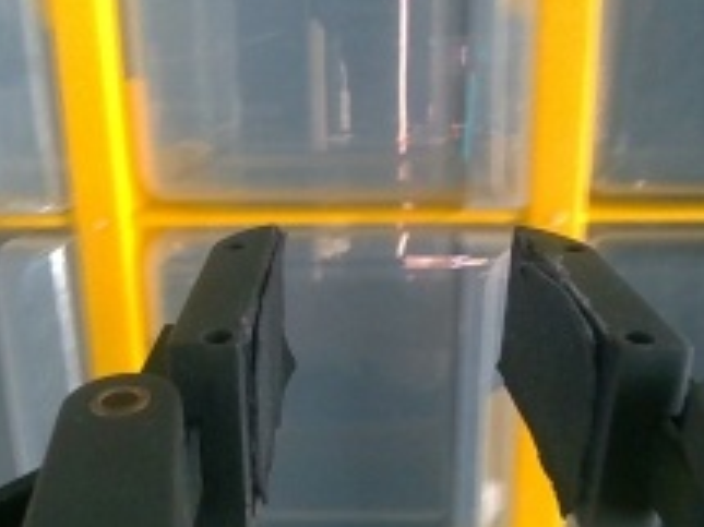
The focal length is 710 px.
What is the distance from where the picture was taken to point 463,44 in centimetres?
14.1

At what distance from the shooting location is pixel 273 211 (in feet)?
0.504

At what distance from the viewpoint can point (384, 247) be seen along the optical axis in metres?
0.153

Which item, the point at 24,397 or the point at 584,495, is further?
the point at 24,397

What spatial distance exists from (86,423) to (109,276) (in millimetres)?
87

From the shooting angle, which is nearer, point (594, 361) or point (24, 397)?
point (594, 361)

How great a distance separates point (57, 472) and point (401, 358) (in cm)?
10.4

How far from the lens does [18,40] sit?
0.450 feet

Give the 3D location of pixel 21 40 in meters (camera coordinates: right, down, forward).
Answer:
(-0.065, -0.044, 0.137)

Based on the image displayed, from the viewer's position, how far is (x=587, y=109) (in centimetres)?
14.2

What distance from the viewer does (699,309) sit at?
0.497 feet

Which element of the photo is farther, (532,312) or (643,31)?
(643,31)

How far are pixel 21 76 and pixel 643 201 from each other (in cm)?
13.0

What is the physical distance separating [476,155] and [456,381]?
0.050 m

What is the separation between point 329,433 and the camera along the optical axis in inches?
6.51

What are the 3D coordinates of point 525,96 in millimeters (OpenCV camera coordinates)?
(34, -33, 141)

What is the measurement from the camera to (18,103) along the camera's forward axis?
0.457 feet

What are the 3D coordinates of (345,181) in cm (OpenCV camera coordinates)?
(-0.1, -1.7, 15.1)

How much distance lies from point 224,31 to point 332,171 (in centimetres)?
3.6

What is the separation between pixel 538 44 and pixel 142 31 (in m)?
0.080

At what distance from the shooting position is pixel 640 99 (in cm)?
14.9
